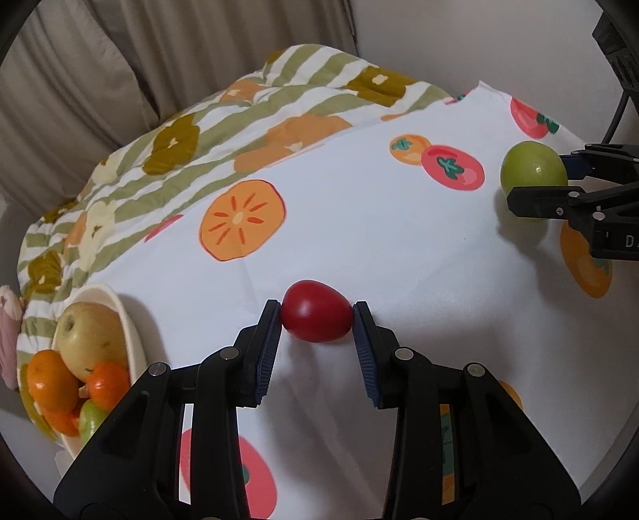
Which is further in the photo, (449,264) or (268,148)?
(268,148)

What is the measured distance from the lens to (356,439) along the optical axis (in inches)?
4.04

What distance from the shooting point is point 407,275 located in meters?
0.148

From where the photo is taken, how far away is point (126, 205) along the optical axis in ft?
1.852

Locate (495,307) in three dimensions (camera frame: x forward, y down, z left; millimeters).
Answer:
(122, 39, -114)

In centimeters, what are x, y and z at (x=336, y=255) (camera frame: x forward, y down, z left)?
(16.6, 0.6, -1.3)

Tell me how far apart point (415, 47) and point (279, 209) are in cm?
97.6

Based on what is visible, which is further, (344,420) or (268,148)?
(268,148)

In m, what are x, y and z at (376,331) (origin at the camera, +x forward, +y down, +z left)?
(0.091, 0.034, -0.024)

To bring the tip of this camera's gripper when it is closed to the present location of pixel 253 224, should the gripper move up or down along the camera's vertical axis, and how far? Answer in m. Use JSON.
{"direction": "up", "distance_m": 0.052}

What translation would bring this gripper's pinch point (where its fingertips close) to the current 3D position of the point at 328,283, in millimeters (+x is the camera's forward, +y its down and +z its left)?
(26, -11, -7)

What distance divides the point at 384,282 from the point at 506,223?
11.3cm

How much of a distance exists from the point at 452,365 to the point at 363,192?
14.2cm

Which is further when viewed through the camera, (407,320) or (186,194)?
(186,194)

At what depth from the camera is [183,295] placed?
17.3cm

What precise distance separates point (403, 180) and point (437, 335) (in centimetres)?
12.5

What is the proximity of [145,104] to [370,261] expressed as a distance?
109.2cm

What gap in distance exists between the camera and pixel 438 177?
0.605 ft

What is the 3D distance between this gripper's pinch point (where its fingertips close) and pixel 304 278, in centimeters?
3.4

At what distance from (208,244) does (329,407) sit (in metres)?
0.156

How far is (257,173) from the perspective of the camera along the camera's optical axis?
0.231 metres

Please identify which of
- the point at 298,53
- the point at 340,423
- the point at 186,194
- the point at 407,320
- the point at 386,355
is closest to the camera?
the point at 386,355

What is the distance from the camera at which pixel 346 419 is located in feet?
0.361

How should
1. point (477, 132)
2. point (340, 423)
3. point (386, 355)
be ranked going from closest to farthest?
point (386, 355) < point (340, 423) < point (477, 132)

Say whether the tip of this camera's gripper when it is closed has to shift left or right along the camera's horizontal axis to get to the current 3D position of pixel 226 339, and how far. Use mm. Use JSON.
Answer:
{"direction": "left", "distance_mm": 60}

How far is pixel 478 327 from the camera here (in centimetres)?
12.0

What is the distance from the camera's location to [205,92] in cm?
91.3
